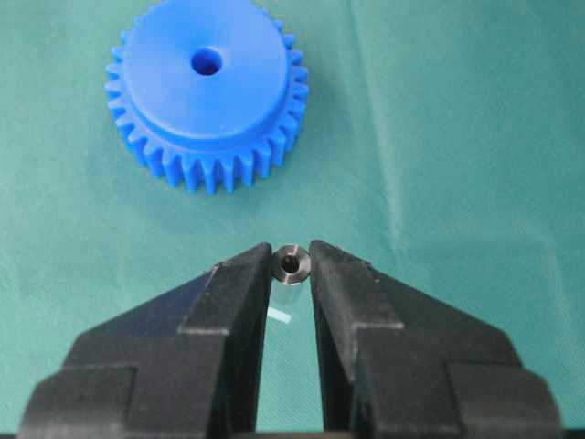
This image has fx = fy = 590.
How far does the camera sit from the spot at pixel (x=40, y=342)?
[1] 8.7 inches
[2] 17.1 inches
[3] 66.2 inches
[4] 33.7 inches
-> 1
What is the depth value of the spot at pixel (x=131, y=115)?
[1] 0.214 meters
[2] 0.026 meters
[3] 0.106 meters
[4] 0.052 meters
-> 1
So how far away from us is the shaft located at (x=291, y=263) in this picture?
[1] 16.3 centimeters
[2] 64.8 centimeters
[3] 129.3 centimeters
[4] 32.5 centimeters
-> 1
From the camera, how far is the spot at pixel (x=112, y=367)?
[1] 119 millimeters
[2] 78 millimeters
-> 2
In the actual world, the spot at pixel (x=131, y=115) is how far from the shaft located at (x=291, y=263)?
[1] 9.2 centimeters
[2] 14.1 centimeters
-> 1
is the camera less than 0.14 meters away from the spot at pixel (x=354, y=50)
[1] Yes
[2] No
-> 2
